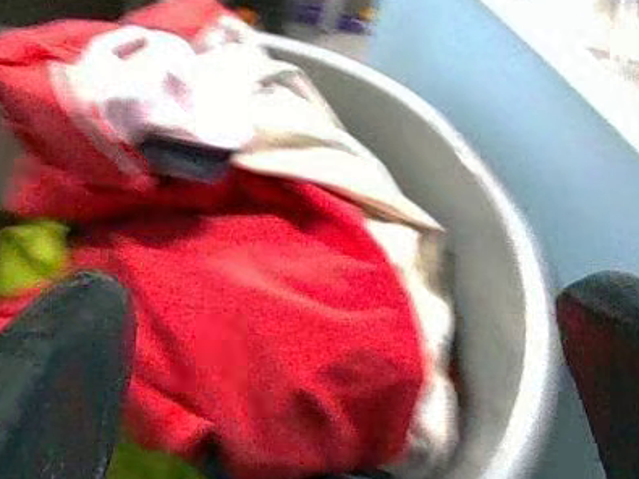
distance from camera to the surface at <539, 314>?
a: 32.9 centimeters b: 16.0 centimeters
a
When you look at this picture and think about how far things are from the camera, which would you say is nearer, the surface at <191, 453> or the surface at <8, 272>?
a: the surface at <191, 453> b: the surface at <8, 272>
a
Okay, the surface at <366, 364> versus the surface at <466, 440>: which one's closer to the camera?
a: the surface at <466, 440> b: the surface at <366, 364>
b
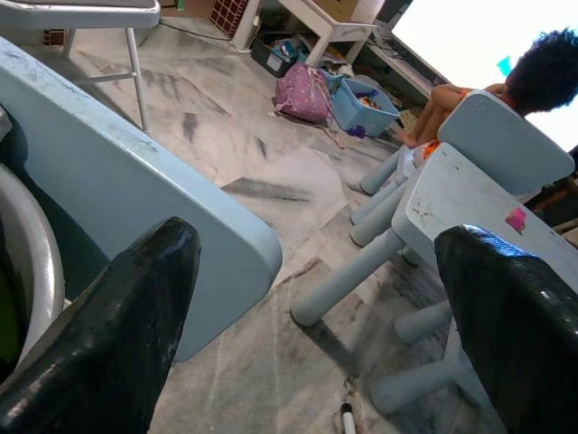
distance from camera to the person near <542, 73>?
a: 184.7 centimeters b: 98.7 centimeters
b
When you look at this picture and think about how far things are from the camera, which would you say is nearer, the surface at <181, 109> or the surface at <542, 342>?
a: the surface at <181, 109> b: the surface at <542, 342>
b
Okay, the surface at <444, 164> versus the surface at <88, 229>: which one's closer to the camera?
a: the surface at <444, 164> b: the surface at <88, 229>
b
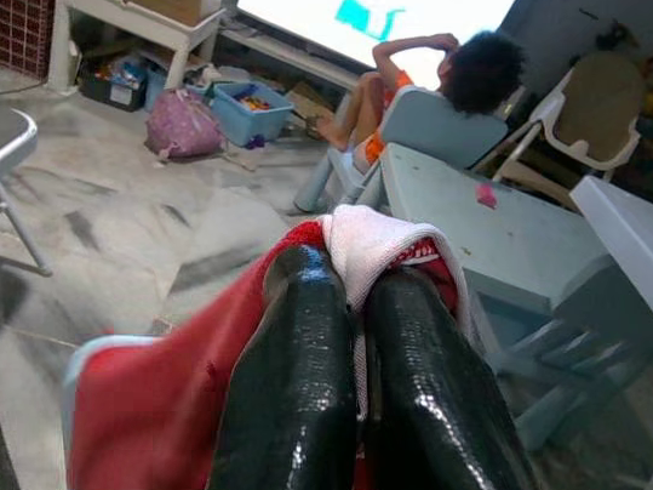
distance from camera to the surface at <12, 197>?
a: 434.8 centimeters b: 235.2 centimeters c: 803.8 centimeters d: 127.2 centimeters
d
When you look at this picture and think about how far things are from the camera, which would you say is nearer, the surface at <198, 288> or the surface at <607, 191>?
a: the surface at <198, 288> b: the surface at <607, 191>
b
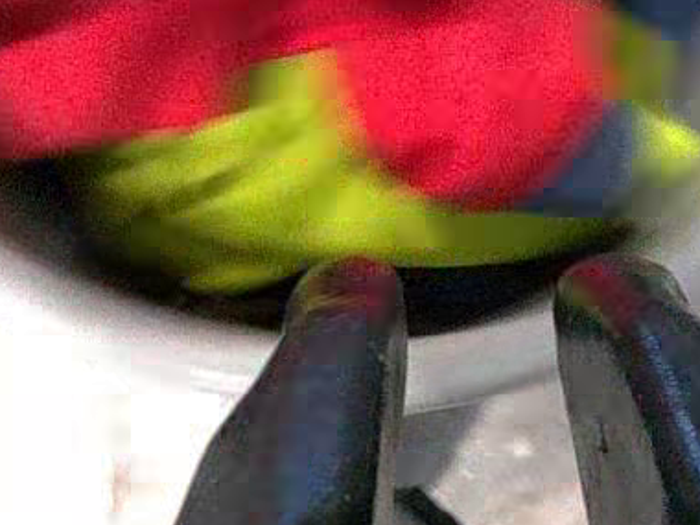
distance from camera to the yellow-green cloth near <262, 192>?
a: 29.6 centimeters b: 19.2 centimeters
b
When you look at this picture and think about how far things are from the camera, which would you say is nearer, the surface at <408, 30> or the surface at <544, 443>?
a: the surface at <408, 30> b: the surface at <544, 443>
a
